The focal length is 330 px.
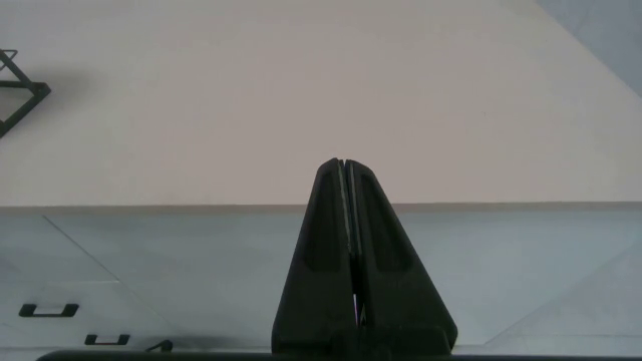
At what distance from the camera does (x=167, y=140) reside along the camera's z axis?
421mm

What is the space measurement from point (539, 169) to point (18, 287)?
32.78 inches

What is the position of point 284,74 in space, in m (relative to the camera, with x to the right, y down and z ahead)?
(-0.054, -0.165, 0.515)

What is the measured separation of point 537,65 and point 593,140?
6.93 inches

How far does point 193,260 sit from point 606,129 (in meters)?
0.596

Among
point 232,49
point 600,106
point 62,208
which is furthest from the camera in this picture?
point 232,49

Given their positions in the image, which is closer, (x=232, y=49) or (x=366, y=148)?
(x=366, y=148)

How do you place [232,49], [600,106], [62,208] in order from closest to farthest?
[62,208]
[600,106]
[232,49]

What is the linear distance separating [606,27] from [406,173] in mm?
779

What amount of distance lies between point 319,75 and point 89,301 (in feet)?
2.004

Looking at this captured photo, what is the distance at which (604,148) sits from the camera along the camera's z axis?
1.340ft

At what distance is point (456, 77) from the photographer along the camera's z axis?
510 mm

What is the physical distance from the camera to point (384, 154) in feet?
1.334

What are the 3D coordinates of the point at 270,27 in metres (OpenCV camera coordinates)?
(-0.091, -0.286, 0.615)

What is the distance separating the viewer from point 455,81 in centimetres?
50.2

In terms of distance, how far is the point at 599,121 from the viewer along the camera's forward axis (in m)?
0.441

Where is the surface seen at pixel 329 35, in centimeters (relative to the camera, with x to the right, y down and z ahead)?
(1.9, -26.2, 59.6)

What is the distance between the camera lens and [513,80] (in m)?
0.502

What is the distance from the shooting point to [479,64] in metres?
0.532

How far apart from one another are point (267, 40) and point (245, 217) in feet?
1.162

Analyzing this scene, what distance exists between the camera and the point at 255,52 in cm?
55.7

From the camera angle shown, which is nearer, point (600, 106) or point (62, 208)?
point (62, 208)
